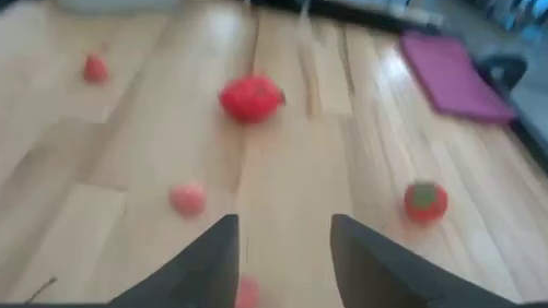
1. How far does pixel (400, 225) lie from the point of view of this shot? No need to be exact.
34 centimetres
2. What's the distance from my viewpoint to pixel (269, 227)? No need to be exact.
30 centimetres
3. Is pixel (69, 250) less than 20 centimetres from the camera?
Nope
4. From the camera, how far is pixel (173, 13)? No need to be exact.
56 centimetres
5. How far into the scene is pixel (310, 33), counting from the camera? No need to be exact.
62 centimetres
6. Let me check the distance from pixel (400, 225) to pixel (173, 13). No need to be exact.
46 centimetres
